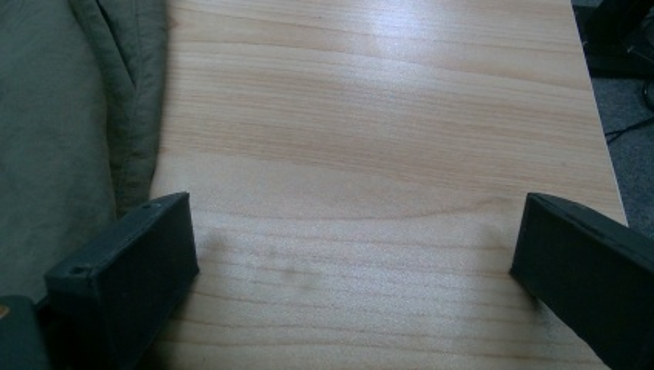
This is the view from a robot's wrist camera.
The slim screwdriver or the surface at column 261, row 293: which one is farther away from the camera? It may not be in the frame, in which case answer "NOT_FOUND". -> NOT_FOUND
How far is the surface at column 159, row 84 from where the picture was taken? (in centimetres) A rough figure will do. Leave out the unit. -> 12
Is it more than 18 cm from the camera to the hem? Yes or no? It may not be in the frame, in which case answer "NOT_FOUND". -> no
